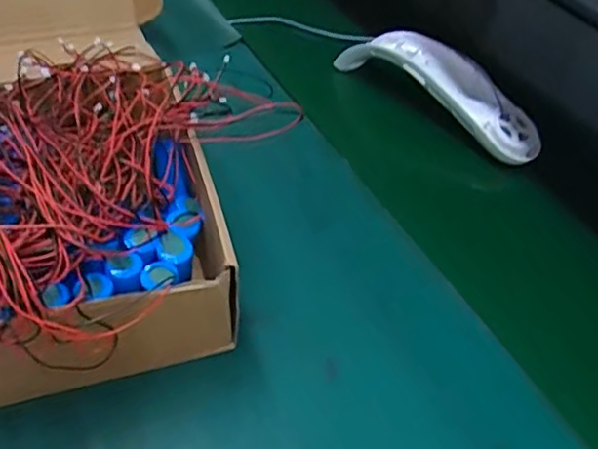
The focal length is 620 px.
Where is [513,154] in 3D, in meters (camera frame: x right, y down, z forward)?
(0.168, -0.055, 0.488)

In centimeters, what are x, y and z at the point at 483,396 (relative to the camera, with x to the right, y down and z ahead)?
(10.4, 9.8, 35.4)

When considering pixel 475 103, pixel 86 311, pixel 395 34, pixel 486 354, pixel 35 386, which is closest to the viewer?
pixel 86 311

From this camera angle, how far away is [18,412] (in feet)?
1.06

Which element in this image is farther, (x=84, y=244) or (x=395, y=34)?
(x=395, y=34)

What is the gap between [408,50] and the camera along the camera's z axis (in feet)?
1.81

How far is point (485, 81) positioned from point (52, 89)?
345 millimetres

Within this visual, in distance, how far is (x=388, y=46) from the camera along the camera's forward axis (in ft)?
1.81

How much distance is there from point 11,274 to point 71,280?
36 mm

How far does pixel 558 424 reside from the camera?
1.103 feet

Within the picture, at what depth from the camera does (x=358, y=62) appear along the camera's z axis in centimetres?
59.1

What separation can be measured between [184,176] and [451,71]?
293mm

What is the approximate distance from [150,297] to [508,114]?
340 mm

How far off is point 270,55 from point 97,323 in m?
0.39

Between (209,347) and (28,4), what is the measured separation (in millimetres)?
392

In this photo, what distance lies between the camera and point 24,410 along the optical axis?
32.4 centimetres

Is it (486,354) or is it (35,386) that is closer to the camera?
(35,386)

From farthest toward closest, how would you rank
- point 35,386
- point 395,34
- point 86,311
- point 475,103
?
point 395,34 → point 475,103 → point 35,386 → point 86,311

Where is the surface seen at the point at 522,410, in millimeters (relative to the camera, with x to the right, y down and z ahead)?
(123, 102, 343)

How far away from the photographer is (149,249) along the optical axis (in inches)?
12.31

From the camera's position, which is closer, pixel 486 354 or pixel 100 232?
pixel 100 232

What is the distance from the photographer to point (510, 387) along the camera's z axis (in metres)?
0.35

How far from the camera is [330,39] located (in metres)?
0.62
